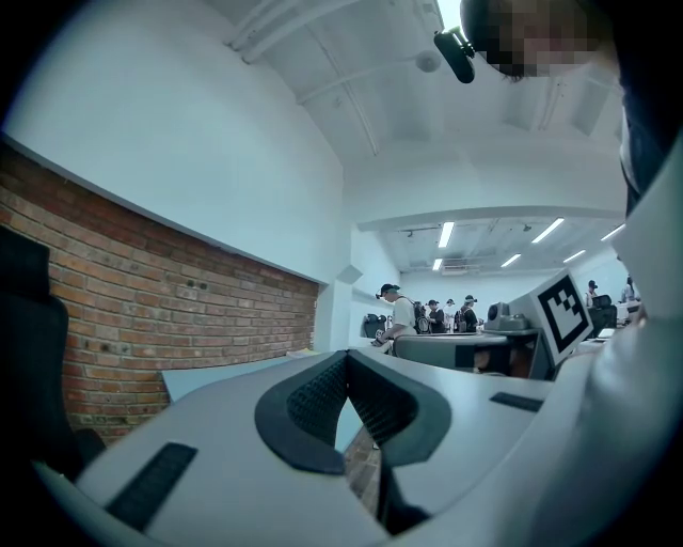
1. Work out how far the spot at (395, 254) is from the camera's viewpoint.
489.8 cm
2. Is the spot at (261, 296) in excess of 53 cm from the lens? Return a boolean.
true
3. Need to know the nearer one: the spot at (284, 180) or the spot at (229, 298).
the spot at (229, 298)
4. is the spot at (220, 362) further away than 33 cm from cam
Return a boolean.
true
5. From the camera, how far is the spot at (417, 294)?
543.4 cm
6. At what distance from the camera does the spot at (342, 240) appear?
167.0 cm
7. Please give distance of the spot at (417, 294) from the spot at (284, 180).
555.4 cm
